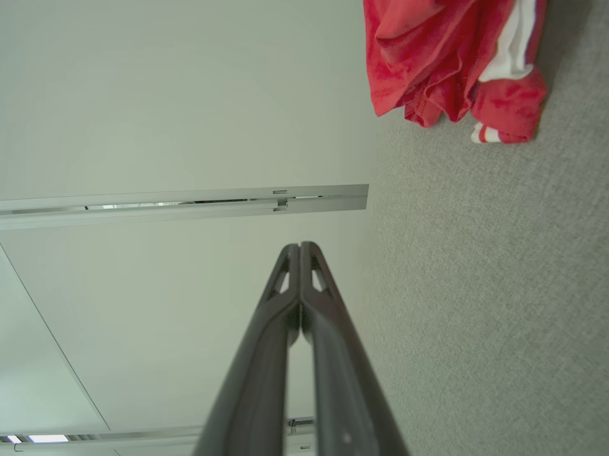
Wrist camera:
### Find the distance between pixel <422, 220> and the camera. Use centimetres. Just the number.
26.8

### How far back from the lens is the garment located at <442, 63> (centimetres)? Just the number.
16.9

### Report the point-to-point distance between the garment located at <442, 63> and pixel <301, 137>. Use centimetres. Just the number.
58.9

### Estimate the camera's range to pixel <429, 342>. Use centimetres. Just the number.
26.7

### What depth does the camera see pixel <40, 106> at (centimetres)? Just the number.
64.7

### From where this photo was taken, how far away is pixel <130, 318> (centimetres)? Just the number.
95.7

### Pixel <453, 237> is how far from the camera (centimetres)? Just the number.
22.6

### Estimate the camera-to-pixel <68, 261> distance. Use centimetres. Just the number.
82.4

